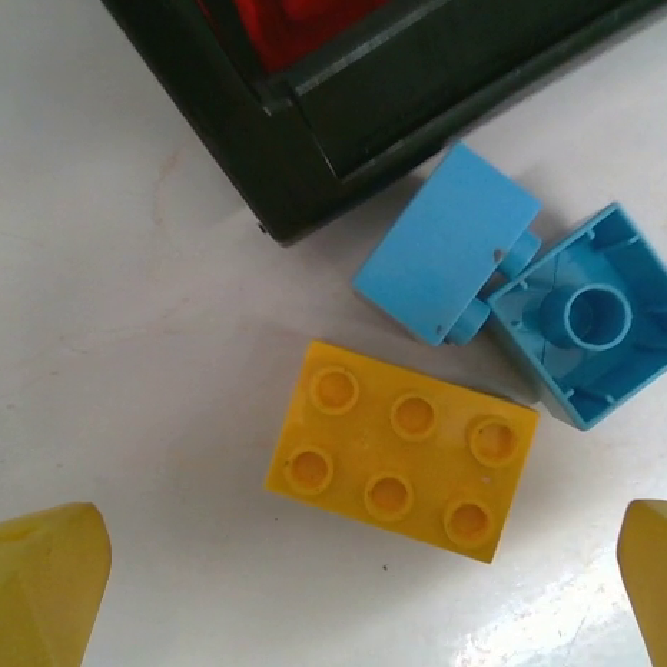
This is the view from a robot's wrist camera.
- Sweeping your eyes across from the left edge, would the light blue lego seen at 461,231 be seen after or before the midpoint?
= after
- If I poke the light blue lego seen at 461,231 on its right side, will it slide toward the centre of the photo?
= yes
